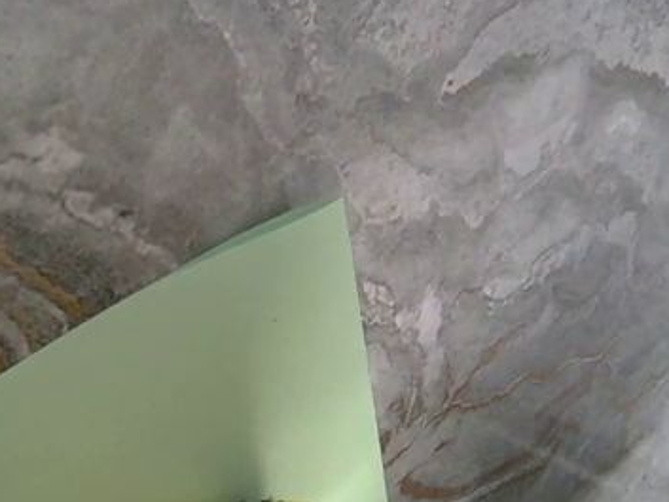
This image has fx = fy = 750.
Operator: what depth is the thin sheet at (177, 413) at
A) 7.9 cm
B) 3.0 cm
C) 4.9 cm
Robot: A
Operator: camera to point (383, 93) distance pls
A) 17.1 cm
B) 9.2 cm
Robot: B
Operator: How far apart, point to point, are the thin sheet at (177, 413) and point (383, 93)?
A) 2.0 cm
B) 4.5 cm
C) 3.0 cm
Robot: B
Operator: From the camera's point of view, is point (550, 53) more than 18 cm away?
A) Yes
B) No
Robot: B
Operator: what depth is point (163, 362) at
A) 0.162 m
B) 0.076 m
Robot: B
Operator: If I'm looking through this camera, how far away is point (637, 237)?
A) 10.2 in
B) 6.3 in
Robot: B
